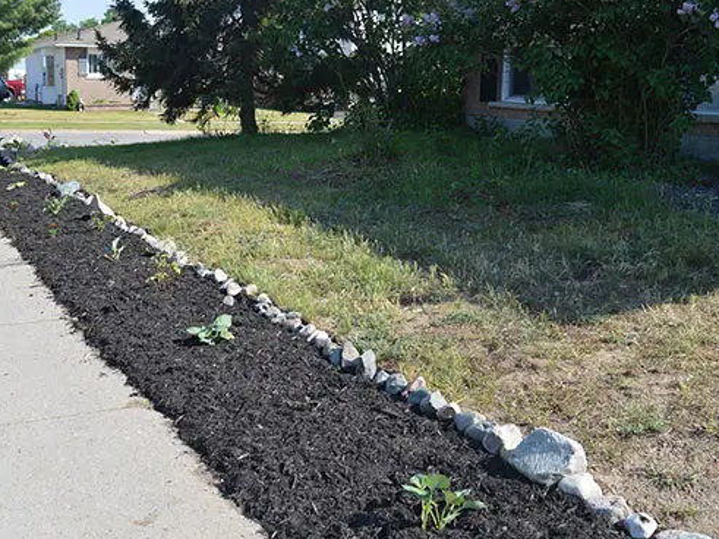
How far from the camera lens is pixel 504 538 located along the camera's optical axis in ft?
11.4

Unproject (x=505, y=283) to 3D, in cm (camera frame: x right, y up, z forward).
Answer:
(95, -9, 648)

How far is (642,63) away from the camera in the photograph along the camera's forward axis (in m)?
9.88

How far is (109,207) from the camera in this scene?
10.7m

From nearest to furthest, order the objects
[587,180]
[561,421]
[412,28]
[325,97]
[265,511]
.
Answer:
[265,511]
[561,421]
[587,180]
[412,28]
[325,97]

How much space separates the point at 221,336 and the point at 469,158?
6.31 meters

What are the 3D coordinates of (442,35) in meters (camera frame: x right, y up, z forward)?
(0.98, 2.76, 11.82)

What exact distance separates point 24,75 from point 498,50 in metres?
54.2

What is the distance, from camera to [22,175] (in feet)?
47.2

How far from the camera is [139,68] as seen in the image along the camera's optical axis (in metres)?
18.0

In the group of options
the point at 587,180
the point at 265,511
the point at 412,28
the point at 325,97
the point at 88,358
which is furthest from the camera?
the point at 325,97

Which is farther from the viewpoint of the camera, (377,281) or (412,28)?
(412,28)

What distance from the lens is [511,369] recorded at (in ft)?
16.8

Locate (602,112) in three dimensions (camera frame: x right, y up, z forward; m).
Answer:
(2.52, 1.63, 10.44)

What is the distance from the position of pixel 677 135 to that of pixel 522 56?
6.40 feet

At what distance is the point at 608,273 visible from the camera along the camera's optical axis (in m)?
6.54

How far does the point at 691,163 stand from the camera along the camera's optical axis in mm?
10887

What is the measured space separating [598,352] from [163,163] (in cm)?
1011

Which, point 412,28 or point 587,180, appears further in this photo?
point 412,28

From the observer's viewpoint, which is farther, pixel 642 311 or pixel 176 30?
pixel 176 30

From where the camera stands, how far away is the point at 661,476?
3961 millimetres

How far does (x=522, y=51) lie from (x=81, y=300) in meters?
6.16

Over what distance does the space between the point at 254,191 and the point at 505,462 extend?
276 inches
